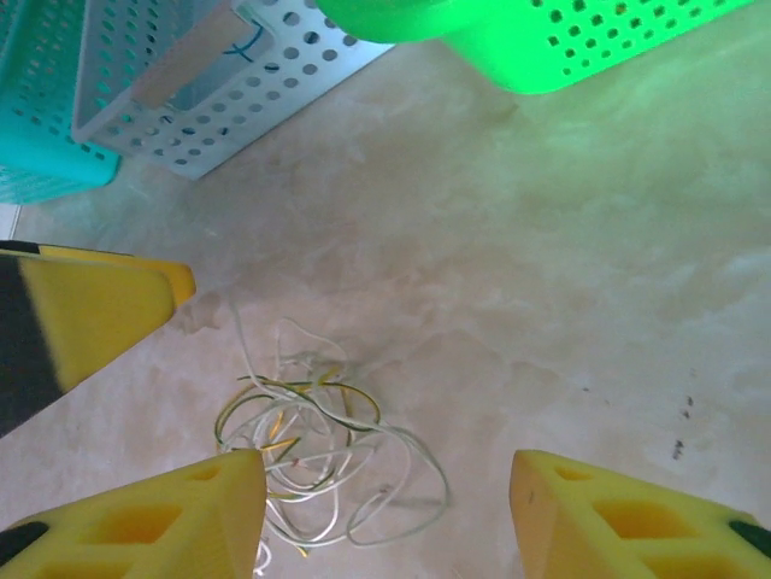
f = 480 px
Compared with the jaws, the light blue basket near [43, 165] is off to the left.
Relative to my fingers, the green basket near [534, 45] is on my right.
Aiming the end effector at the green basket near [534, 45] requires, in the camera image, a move up.
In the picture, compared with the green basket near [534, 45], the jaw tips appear lower.
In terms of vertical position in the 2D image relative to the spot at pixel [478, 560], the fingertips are further up.
